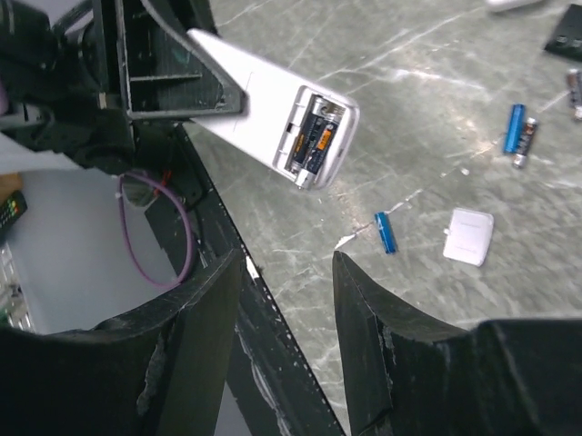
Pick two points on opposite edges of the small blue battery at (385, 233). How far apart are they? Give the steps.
Actual size ≈ 4.3 cm
Edge pixels: (379, 212), (391, 253)
Size in pixels = √((391 − 379)² + (253 − 212)²) = 43 px
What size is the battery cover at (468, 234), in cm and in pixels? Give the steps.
Actual size ≈ 4.9 cm
Edge pixels: (462, 261), (475, 211)
Size in pixels = √((475 − 462)² + (261 − 211)²) = 52 px
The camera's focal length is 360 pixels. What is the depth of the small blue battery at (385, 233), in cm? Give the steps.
Distance from the camera = focal length × actual size / size in pixels = 360 × 4.3 / 43 = 36.0 cm
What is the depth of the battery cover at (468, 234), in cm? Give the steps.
Distance from the camera = focal length × actual size / size in pixels = 360 × 4.9 / 52 = 33.9 cm
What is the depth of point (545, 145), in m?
0.310
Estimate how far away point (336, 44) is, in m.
0.402
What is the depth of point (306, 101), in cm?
19.2
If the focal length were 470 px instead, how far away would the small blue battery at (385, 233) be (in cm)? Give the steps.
Distance from the camera = focal length × actual size / size in pixels = 470 × 4.3 / 43 = 47.0 cm
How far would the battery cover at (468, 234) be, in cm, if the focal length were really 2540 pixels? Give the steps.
Distance from the camera = focal length × actual size / size in pixels = 2540 × 4.9 / 52 = 239.3 cm
